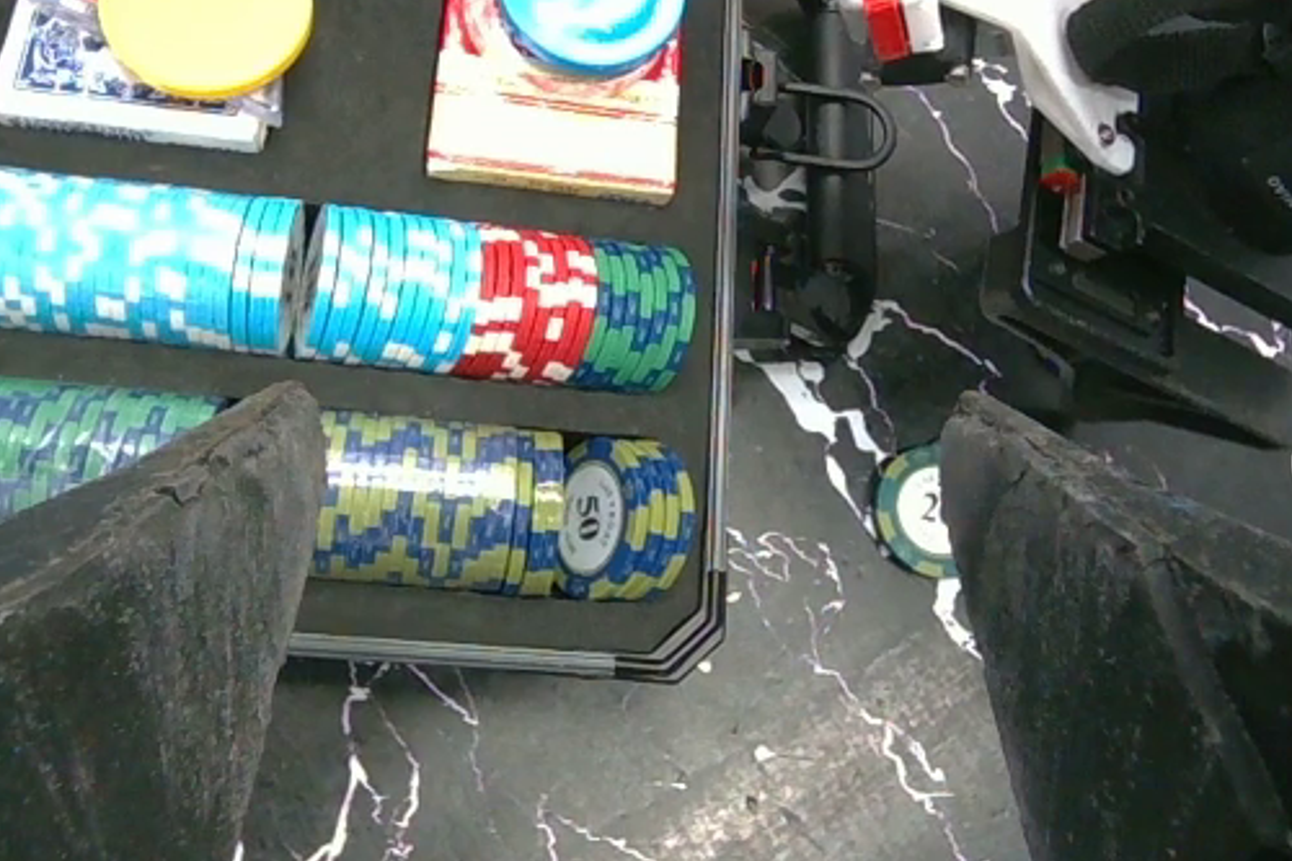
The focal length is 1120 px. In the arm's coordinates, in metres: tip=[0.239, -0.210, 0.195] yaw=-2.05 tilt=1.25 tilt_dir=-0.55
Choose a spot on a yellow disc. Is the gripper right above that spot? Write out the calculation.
Yellow disc: pixel (205, 1)
Going straight down, the gripper lands at: (535, 535)
Error right in the picture ~ -0.087 m
Error up in the picture ~ 0.124 m
Picture right, in the arm's axes = (cos(yaw), sin(yaw)) = (cos(-2.05), sin(-2.05)) = (-0.461, -0.887)
Picture up, in the arm's axes = (-sin(yaw), cos(yaw)) = (0.887, -0.461)
Move = error right * picture right + error up * picture up = -0.087 * (-0.461, -0.887) + 0.124 * (0.887, -0.461) = (0.150, 0.020) m
New position = tip + move = (0.239, -0.210) + (0.150, 0.020) = (0.389, -0.190) m
Distance to move = sqrt(0.150**2 + 0.020**2) = 0.151 m
Lined up (within 0.02 m)? 0.151 >= 0.02, so no
